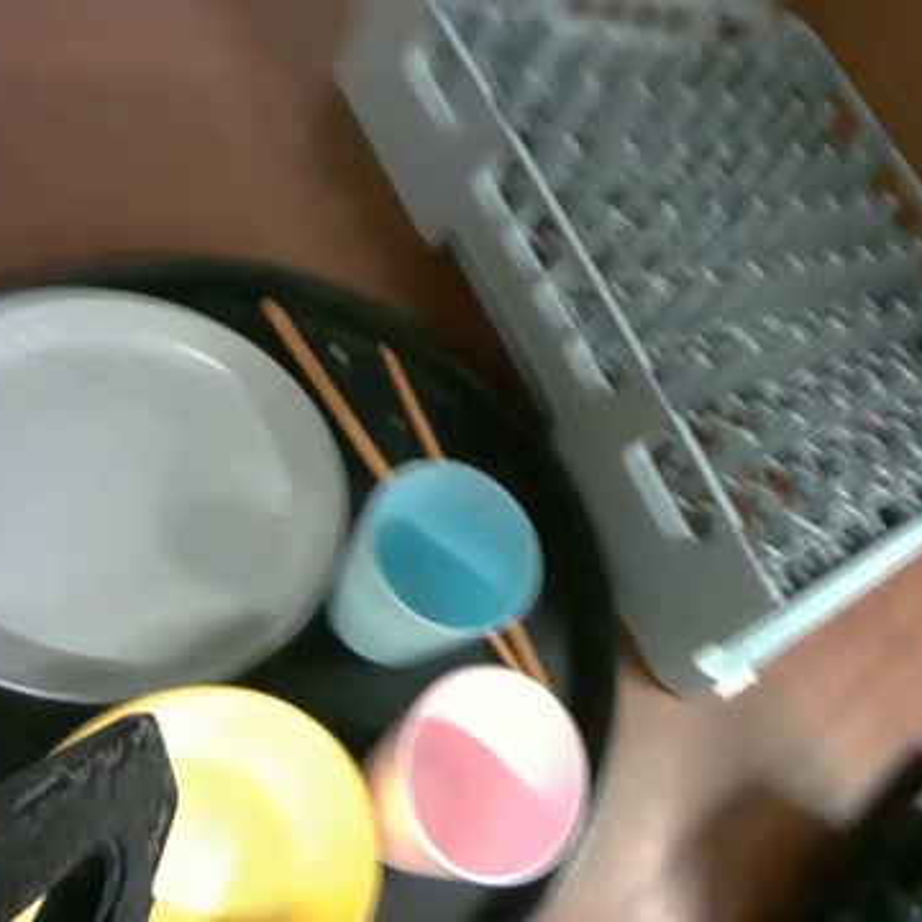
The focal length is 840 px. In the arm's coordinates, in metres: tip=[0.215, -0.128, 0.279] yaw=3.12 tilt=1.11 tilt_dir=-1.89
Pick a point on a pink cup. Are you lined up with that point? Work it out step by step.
Pink cup: at (480, 769)
Where the gripper would land if lowered vertically: (164, 915)
Error right in the picture ≈ 0.103 m
Error up in the picture ≈ 0.057 m
Picture right, in the arm's axes = (cos(yaw), sin(yaw)) = (cos(3.12), sin(3.12)) = (-1.000, 0.022)
Picture up, in the arm's axes = (-sin(yaw), cos(yaw)) = (-0.022, -1.000)
Move = error right × picture right + error up × picture up = 0.103 × (-1.000, 0.022) + 0.057 × (-0.022, -1.000) = (-0.104, -0.055) m
Target = tip + move = (0.215, -0.128) + (-0.104, -0.055) = (0.111, -0.183) m
Length of the move = √((-0.104)² + (-0.055)²) = 0.118 m
Lined up (within 0.02 m)? 0.118 ≥ 0.02, so no
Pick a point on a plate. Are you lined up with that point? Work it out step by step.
Plate: at (85, 475)
Where the gripper would land if lowered vertically: (164, 915)
Error right in the picture ≈ -0.076 m
Error up in the picture ≈ 0.166 m
Picture right, in the arm's axes = (cos(yaw), sin(yaw)) = (cos(3.12), sin(3.12)) = (-1.000, 0.022)
Picture up, in the arm's axes = (-sin(yaw), cos(yaw)) = (-0.022, -1.000)
Move = error right × picture right + error up × picture up = -0.076 × (-1.000, 0.022) + 0.166 × (-0.022, -1.000) = (0.072, -0.168) m
Target = tip + move = (0.215, -0.128) + (0.072, -0.168) = (0.287, -0.296) m
Length of the move = √(0.072² + (-0.168)²) = 0.183 m
Lined up (within 0.02 m)? 0.183 ≥ 0.02, so no
